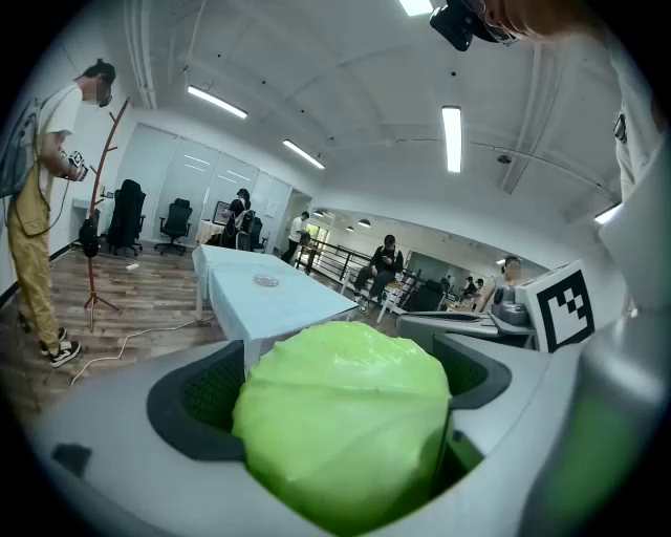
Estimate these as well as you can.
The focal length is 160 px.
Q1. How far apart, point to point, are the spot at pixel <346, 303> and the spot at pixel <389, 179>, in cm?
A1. 367.8 cm.

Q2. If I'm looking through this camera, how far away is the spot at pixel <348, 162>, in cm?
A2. 411.3 cm.

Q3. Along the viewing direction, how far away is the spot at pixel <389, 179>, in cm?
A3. 353.3 cm.

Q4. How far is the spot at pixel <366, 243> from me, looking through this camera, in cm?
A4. 526.0 cm.

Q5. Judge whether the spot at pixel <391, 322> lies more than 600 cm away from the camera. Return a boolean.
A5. False

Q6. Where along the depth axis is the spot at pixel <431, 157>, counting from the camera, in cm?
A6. 278.6 cm.

